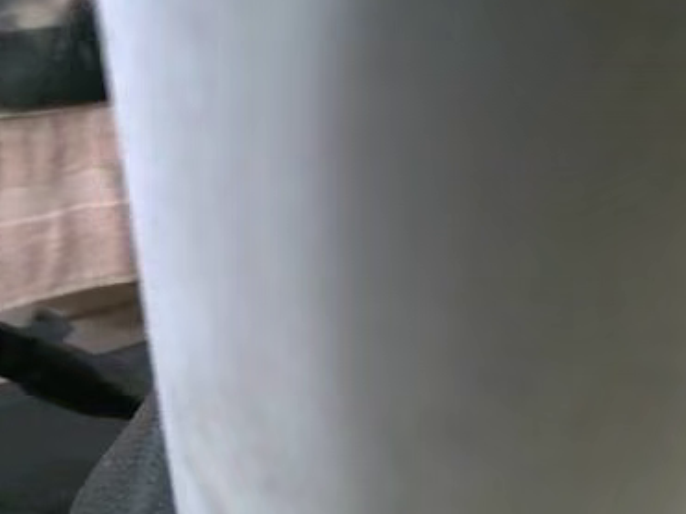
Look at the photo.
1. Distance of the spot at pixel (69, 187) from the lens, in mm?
651 mm.
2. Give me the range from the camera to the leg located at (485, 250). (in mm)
47 mm from the camera.
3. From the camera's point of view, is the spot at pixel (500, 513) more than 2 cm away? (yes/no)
yes
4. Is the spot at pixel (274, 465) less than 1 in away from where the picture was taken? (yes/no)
no
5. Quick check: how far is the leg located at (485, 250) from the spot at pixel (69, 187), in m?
Approximately 0.655 m.
